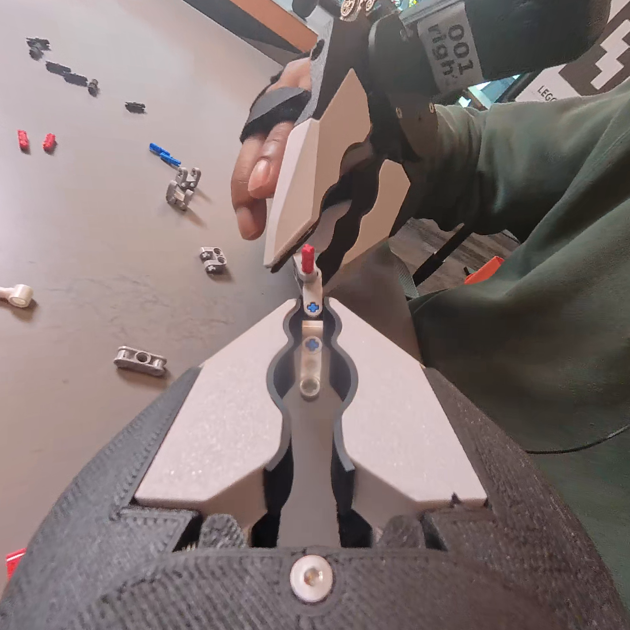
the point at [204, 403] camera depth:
83 millimeters
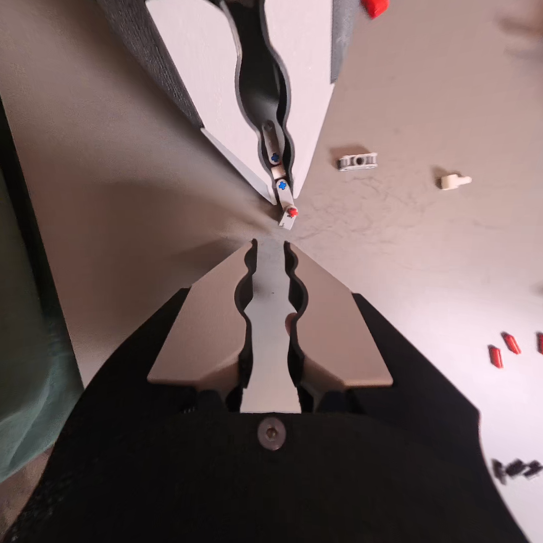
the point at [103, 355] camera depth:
187 millimeters
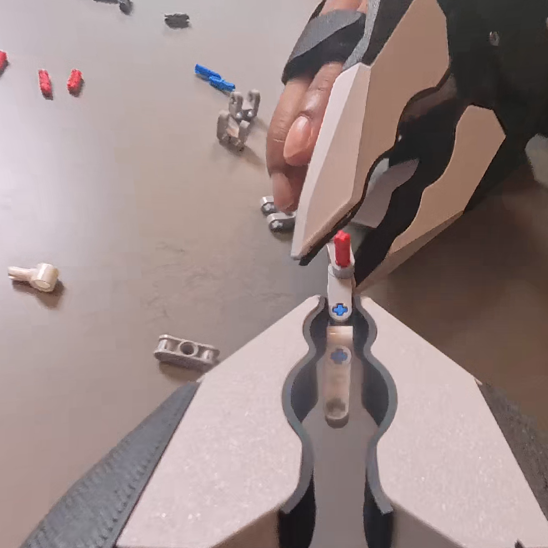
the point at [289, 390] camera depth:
92 millimeters
